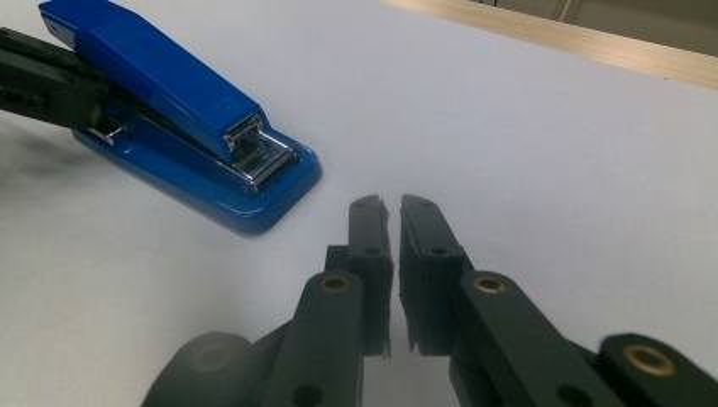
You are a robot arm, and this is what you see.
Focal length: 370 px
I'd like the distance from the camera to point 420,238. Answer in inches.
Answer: Approximately 3.0 in.
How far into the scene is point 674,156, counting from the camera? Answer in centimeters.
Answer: That's 17.8 cm.
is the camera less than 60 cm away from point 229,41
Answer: yes
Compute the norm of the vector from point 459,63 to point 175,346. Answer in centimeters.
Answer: Roughly 21.9 cm in a straight line.
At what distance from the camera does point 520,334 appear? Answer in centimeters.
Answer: Close to 5.4 cm.
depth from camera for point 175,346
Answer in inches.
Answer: Estimated at 4.7 in.
